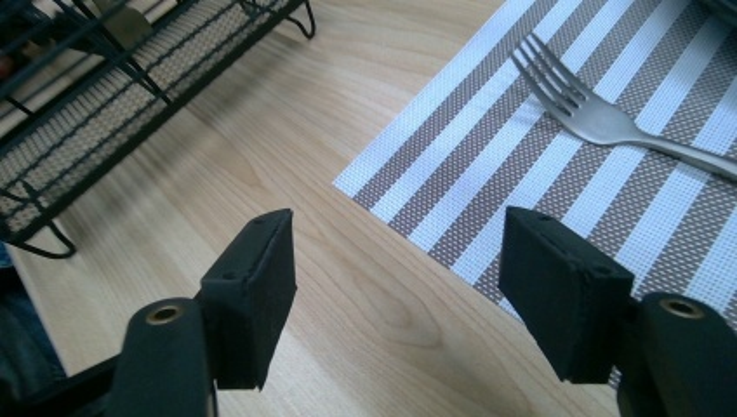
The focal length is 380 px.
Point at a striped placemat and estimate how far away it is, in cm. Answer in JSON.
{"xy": [471, 155], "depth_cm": 17.5}
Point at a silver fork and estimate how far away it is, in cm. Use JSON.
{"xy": [590, 117], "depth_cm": 17.0}
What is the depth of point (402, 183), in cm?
17.7
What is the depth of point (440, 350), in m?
0.139
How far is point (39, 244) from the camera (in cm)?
21.1
